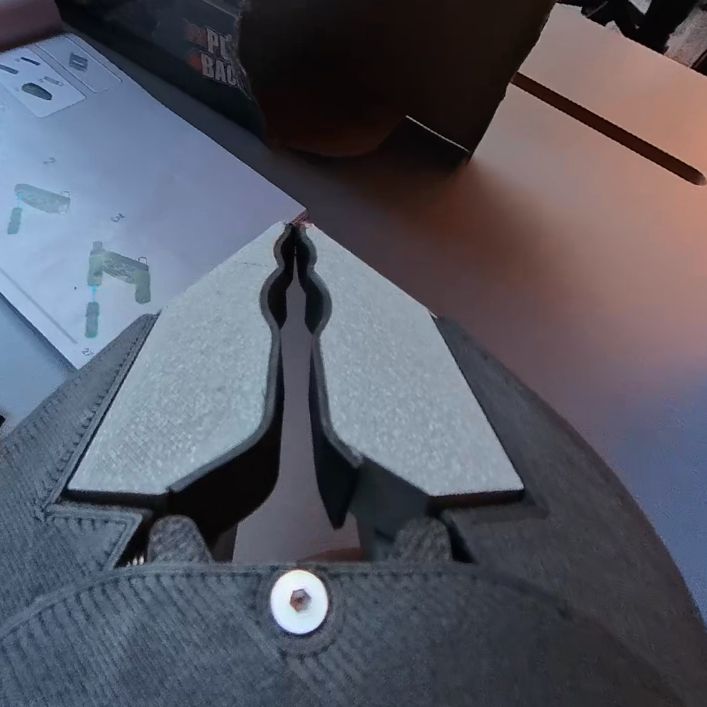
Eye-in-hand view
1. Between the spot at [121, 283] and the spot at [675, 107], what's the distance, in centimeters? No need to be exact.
Just about 43 centimeters.
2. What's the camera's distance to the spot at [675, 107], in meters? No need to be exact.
Roughly 0.38 meters.
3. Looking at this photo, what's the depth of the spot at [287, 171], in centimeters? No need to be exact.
I'd say 24 centimeters.
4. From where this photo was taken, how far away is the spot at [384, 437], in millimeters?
Somewhere near 76 millimeters.
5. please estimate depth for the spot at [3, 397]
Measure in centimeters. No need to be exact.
Maybe 16 centimeters.
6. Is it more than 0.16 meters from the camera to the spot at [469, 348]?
nope
